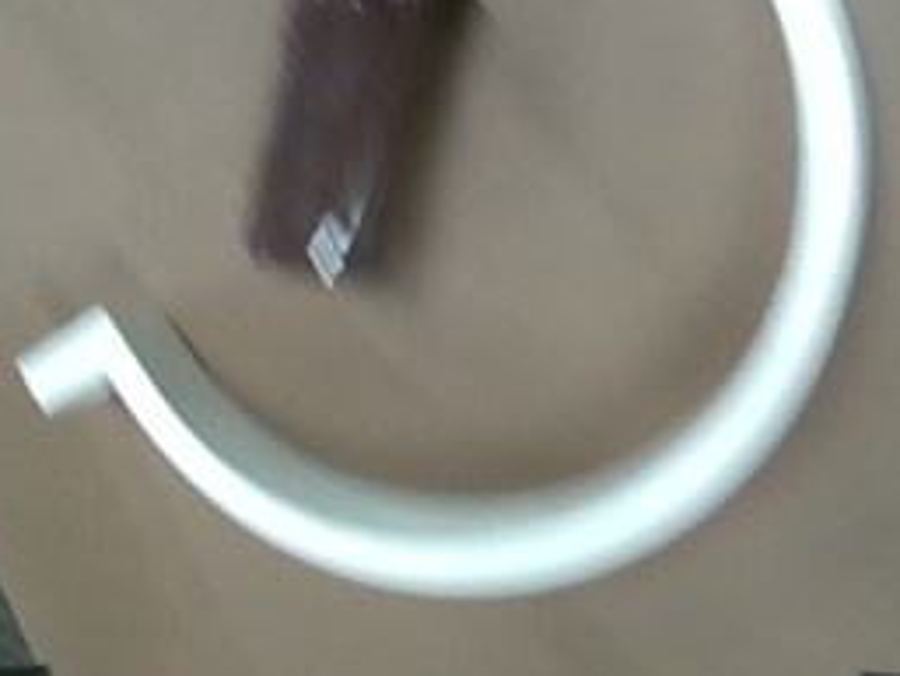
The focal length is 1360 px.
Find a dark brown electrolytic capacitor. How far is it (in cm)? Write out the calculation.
Position in the image: (376, 22)
Edges: (279, 89), (413, 139)
Apparent span = sqrt((413 - 279)^2 + (139 - 89)^2) = 143 px
Physical span ≈ 2.8 cm
Depth = focal length * physical span / apparent span = 1360 * 2.8 / 143 = 26.6 cm
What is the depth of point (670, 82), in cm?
26.1
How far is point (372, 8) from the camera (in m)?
0.256
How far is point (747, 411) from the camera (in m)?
0.250
